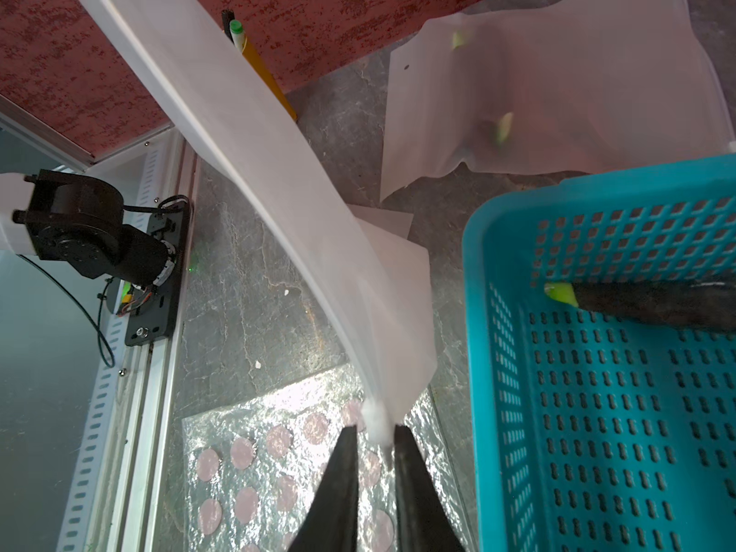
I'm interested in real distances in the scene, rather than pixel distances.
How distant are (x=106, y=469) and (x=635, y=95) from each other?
0.681 metres

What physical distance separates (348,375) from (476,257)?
0.173m

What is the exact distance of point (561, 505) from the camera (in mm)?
217

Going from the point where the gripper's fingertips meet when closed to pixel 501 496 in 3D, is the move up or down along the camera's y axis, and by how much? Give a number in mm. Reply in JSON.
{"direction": "down", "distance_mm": 49}

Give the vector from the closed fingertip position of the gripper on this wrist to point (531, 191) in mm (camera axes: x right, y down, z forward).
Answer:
(104, -101, 103)

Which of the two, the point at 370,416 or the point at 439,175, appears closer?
the point at 370,416

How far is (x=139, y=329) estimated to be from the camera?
1.320 feet

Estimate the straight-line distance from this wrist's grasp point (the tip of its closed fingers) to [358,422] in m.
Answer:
0.203

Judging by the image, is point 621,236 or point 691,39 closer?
point 621,236

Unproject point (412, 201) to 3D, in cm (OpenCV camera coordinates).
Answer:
(5.2, -8.0, 35.2)

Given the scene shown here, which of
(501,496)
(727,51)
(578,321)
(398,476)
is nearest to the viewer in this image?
(398,476)

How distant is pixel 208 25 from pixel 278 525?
0.334 meters

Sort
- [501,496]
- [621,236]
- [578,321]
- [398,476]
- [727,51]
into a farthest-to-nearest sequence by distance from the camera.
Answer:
[727,51] > [578,321] > [621,236] > [501,496] > [398,476]

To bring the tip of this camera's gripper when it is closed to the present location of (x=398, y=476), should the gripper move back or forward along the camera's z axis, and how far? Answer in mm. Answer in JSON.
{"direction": "back", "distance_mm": 19}

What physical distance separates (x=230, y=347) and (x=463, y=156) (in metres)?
0.325

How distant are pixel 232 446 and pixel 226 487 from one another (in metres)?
0.033

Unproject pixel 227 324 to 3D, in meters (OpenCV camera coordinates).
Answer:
(-0.168, 0.054, 0.378)

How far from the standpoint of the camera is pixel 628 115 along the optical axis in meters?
0.298

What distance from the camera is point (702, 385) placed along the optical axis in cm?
21.2

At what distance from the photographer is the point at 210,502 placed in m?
0.306

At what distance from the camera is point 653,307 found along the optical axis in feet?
0.698

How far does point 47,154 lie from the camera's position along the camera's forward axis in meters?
0.606

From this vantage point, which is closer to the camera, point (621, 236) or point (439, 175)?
point (621, 236)

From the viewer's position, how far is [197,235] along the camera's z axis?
45.5 cm

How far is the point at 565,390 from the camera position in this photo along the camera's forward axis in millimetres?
239

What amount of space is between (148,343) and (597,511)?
1.601ft

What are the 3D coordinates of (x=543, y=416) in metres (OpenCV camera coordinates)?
(0.137, 0.102, 0.240)
